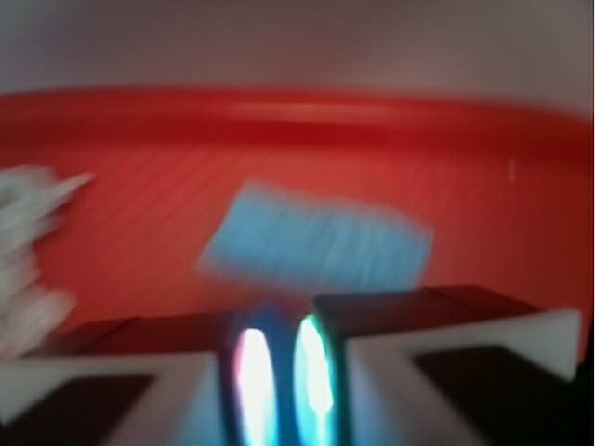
(1) What distance separates the surface at 231,229 from the camera?
Solution: 13.0 cm.
(2) Camera-to-surface at 197,80 range?
Solution: 13.8 cm.
(3) So is the surface at 464,241 further from the camera than 17 cm, would you say? (yes/no)
Solution: No.
(4) The surface at 464,241 from the surface at 231,229, distance?
Solution: 9.8 cm.
(5) What distance is the surface at 430,38 from the camera at?
Solution: 13.8 cm.
(6) If I'm looking through this camera, how far away is the surface at 549,167?
Solution: 12.9 cm.
(7) Distance of the surface at 548,121 from the lens?
Solution: 12.6 cm.
(8) So how far away from us is the surface at 477,252 in this picture?
Solution: 12.5 cm.
